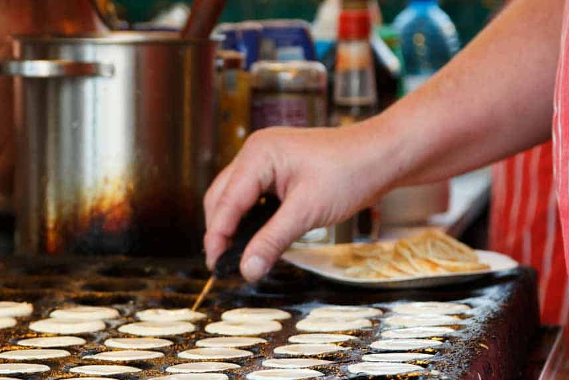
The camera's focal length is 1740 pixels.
How long is the white plate please? Reply in plain English.

I'd guess 20 cm.

Across, is the stainless steel pot at pixel (112, 141) bigger than 10 cm?

yes

Along whichever side is longest, how long is the small pancake at pixel (383, 368)? Reply in plain English.

Roughly 5 cm at its longest.

How do the stainless steel pot at pixel (112, 141) and the small pancake at pixel (383, 368) compare, which is closer to the camera? Reply in plain English.

The small pancake is nearer the lens.

